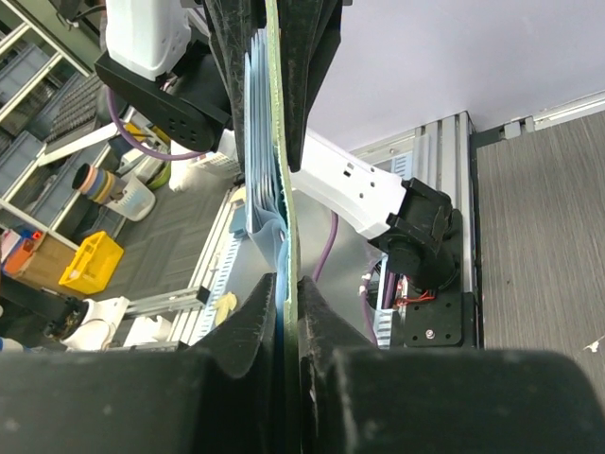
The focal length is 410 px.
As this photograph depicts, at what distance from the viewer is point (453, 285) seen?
1.643 ft

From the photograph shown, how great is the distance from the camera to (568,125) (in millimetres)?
555

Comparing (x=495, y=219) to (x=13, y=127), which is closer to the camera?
(x=495, y=219)

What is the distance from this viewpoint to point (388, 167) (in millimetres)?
722

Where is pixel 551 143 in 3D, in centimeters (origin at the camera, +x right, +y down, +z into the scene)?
(33.5, -11.3, 55.4)

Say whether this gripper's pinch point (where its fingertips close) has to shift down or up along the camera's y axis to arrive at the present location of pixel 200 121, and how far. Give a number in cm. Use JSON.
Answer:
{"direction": "up", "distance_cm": 11.7}

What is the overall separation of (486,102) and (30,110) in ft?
13.048

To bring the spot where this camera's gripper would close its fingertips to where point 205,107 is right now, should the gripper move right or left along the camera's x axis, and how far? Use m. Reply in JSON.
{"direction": "left", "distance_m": 0.084}

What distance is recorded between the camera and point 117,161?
149.15 inches

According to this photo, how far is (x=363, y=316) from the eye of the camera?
1.834ft

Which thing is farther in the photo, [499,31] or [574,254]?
[499,31]

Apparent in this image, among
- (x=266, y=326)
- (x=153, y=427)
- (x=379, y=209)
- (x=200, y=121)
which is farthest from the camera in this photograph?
(x=379, y=209)

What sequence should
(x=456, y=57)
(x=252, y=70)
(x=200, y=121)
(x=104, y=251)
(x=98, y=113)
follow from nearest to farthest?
(x=252, y=70) → (x=200, y=121) → (x=98, y=113) → (x=456, y=57) → (x=104, y=251)

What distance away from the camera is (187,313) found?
2.683ft

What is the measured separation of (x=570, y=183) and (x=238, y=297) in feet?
1.779

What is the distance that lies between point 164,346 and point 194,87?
0.555m

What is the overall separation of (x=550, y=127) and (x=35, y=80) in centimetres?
411.4

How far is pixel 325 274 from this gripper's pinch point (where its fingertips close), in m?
0.512

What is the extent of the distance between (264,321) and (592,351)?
419mm

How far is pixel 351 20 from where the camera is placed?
1.997 feet

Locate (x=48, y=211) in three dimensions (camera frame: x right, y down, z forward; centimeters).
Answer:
(-212.5, -13.0, 335.7)

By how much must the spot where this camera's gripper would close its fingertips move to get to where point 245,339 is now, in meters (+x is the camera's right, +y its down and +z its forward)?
(-0.006, 0.003, -0.065)

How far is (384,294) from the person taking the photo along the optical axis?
1.862 ft

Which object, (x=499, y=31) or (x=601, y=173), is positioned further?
(x=499, y=31)

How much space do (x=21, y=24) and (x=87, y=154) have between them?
122.6 centimetres

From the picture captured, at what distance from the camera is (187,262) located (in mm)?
2653

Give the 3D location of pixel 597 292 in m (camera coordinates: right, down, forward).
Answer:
(0.299, 0.067, 0.415)
